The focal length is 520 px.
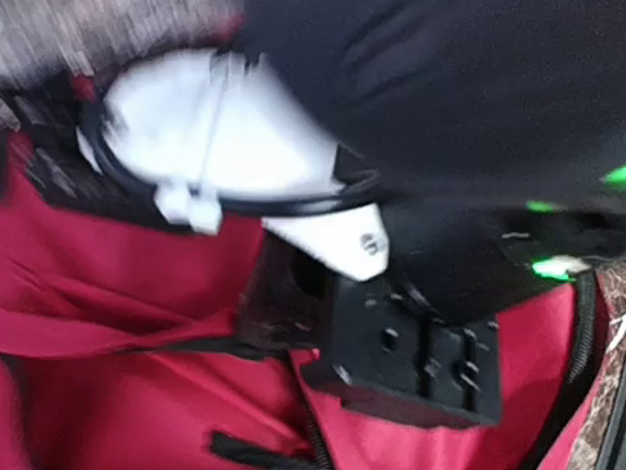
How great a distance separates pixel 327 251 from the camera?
0.12 meters

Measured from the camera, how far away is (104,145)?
11.2 cm

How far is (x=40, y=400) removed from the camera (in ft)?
0.63

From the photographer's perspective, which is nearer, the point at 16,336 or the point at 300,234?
the point at 300,234

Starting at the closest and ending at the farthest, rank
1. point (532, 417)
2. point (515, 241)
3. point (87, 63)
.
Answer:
point (515, 241), point (532, 417), point (87, 63)

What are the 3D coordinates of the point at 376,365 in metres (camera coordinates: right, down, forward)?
(0.015, 0.031, 0.121)

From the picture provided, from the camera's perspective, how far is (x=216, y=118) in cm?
10.9

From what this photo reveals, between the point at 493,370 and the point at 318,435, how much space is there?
88 mm

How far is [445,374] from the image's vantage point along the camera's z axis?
0.430ft

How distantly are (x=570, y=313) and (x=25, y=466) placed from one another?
0.815 ft

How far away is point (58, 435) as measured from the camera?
0.19 metres

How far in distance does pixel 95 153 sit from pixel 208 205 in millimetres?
32

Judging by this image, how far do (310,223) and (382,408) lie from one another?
0.171 ft

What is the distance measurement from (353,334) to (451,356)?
33mm

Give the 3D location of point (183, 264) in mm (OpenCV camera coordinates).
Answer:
(-55, 13, 221)

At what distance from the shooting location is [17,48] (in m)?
0.27

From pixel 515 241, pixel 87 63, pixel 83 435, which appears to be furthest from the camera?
pixel 87 63

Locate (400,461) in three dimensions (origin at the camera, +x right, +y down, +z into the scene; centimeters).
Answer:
(3.8, 9.8, 21.0)

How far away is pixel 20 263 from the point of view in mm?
203

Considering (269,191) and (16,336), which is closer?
(269,191)

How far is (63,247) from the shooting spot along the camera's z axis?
0.21 meters

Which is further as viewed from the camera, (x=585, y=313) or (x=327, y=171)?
(x=585, y=313)

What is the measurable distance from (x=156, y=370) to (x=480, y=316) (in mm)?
137
